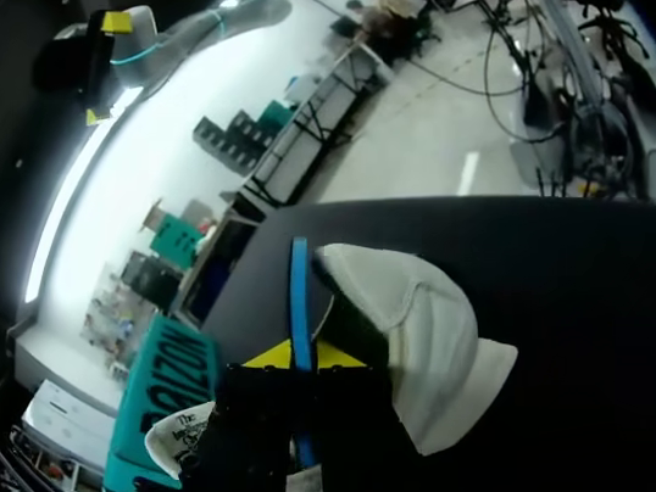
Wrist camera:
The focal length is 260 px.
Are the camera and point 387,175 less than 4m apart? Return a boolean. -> True
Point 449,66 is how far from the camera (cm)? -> About 194.3cm.
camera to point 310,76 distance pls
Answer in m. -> About 2.688m.
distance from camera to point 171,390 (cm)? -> About 28.6cm.
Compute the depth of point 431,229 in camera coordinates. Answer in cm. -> About 23.2cm.
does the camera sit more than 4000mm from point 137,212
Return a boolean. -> False
